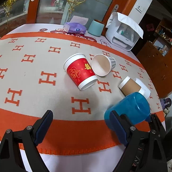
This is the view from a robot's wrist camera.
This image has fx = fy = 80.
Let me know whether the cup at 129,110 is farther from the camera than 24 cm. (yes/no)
No.

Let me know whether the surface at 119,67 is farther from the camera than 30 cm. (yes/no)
Yes.

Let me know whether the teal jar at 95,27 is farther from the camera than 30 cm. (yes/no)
Yes.

